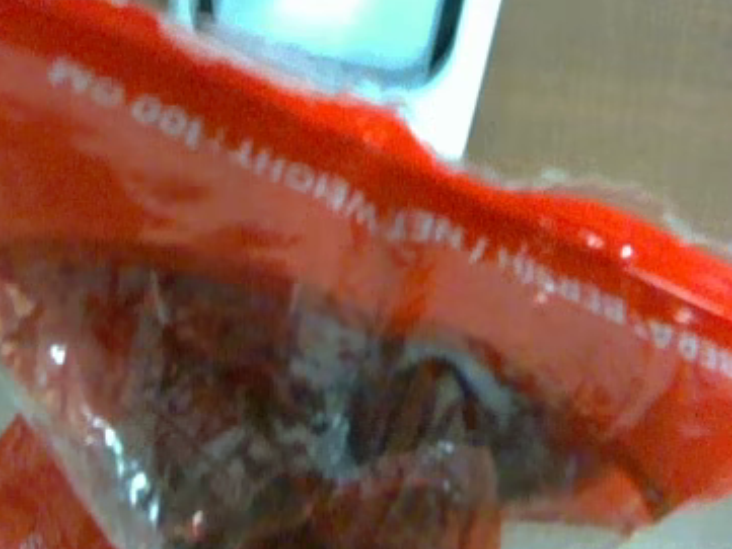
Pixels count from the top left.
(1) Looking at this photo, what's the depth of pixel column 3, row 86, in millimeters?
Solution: About 216 millimeters.
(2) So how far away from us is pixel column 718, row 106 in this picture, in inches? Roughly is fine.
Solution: About 9 inches.
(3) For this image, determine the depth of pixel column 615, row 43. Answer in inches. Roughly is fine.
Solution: About 9 inches.
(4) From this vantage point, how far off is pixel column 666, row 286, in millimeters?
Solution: About 227 millimeters.
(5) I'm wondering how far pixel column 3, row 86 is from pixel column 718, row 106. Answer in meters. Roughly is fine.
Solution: About 0.25 meters.
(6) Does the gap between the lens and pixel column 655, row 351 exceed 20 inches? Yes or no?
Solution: No.
